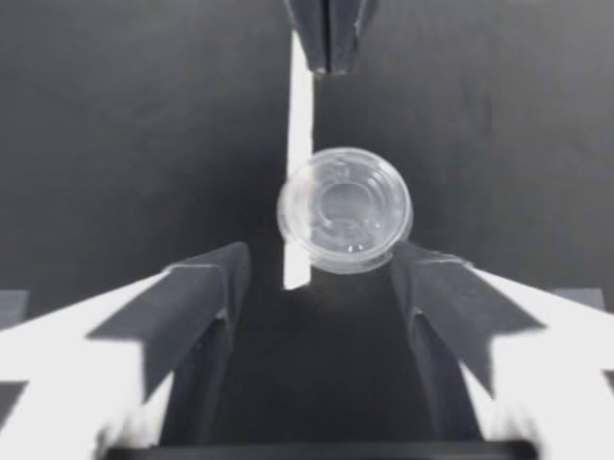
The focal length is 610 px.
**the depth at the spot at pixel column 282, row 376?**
0.207 metres

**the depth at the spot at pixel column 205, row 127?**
0.246 metres

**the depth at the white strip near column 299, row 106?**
0.251 metres

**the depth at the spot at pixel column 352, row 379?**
0.207 metres

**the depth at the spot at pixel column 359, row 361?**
0.210 metres

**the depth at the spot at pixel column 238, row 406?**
0.203 metres

